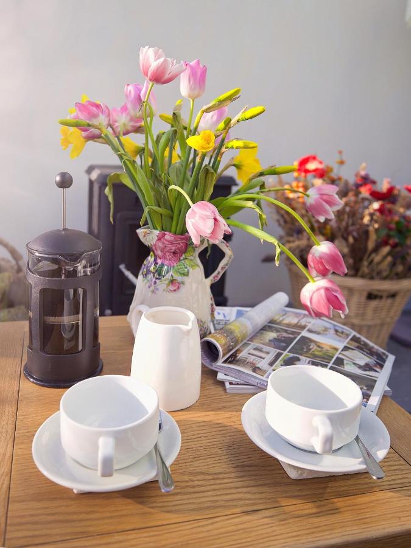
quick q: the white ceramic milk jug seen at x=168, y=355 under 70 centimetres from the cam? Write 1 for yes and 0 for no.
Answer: 0
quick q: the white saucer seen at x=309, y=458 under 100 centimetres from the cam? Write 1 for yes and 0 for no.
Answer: 1
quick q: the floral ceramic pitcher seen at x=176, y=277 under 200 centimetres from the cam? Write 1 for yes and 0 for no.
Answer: 1
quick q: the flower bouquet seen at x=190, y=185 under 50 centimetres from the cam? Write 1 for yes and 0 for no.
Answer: 0
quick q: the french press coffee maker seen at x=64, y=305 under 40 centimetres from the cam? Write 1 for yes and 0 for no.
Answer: 0
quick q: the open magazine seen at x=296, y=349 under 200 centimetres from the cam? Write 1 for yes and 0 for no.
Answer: 1
